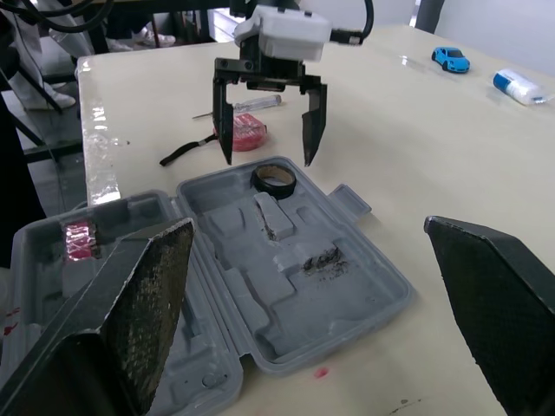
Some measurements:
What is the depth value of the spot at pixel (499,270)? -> 6.8 cm
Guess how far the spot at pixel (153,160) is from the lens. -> 38.7 cm
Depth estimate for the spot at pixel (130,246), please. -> 7.1 cm
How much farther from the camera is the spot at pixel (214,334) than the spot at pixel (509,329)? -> 14.7 cm
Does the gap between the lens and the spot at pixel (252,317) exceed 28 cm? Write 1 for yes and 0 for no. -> 0
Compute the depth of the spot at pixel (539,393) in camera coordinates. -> 6.0 cm
